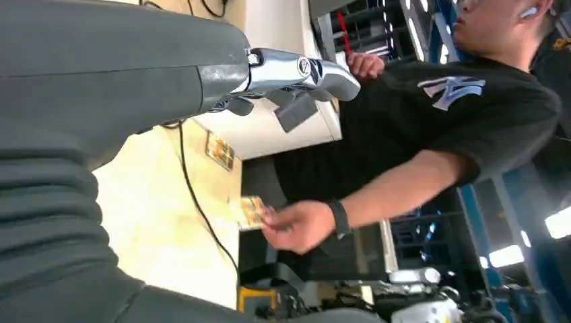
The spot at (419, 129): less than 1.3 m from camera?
yes
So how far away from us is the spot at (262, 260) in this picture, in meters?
0.937 m
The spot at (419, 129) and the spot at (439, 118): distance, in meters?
0.045 m
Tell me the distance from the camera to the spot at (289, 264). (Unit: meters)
0.968 m
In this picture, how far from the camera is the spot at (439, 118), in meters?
0.613 m
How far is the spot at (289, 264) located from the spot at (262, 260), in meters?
0.097 m
